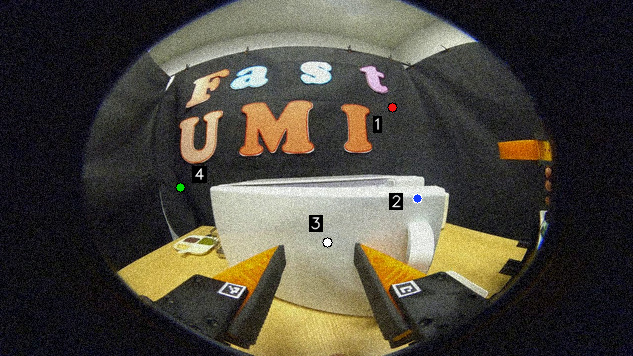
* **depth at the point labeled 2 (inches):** 5
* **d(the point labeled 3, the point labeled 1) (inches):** 39
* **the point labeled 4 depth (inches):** 29
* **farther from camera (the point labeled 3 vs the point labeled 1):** point labeled 1
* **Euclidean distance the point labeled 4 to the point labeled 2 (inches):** 46
